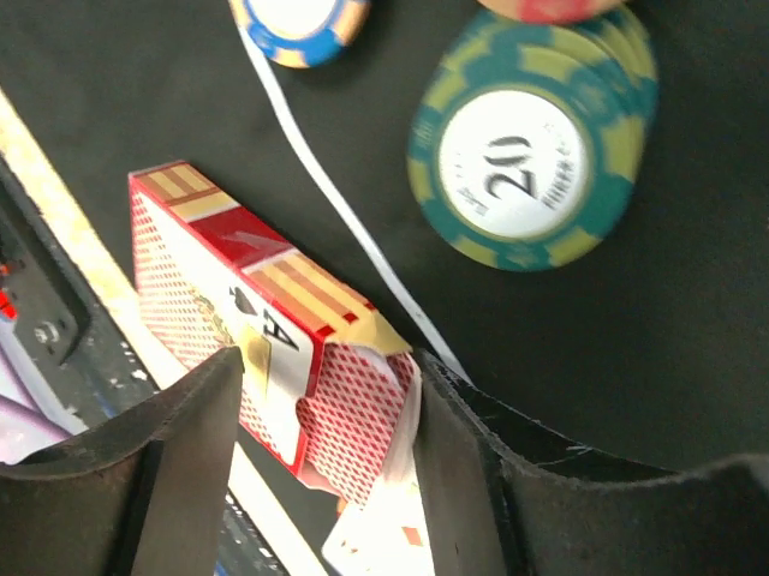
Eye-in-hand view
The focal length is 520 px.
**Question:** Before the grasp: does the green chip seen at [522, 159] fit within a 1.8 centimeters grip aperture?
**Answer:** no

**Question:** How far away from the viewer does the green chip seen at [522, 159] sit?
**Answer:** 9.0 centimeters

